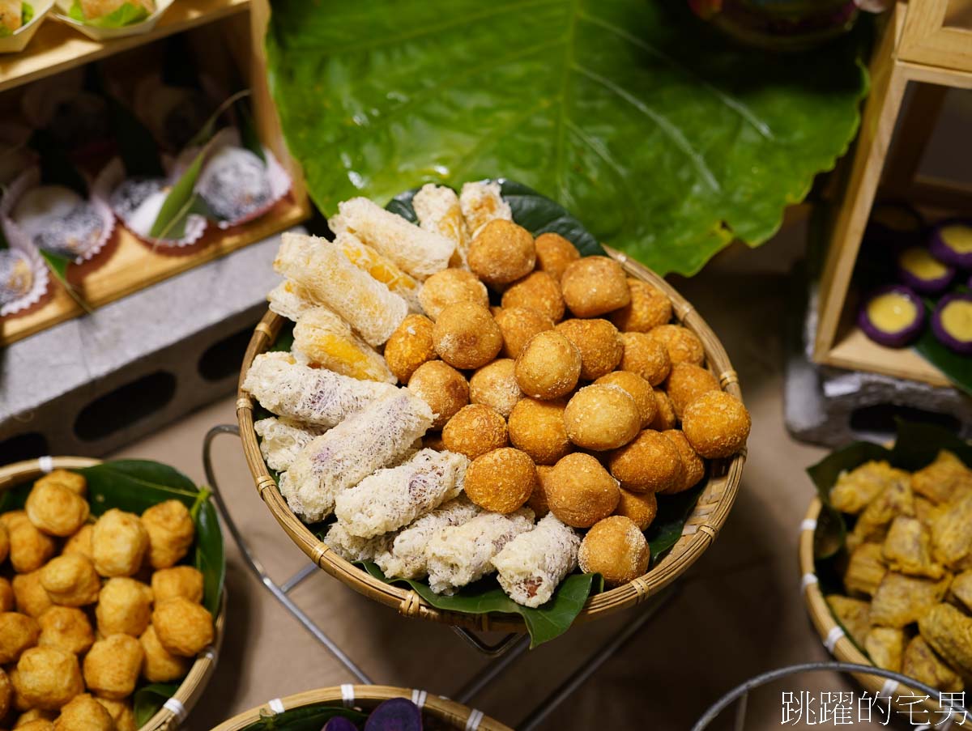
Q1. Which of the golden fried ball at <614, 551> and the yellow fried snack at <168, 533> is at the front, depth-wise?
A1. the golden fried ball

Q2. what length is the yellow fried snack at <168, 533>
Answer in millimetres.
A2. 45 millimetres

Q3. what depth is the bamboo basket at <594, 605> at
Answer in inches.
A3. 28.3 inches

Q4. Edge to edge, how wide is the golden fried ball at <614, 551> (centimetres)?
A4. 3.8 centimetres

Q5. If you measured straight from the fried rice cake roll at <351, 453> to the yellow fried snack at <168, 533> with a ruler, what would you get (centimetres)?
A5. 20.3 centimetres

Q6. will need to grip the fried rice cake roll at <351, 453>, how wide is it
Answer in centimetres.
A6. 3.1 centimetres

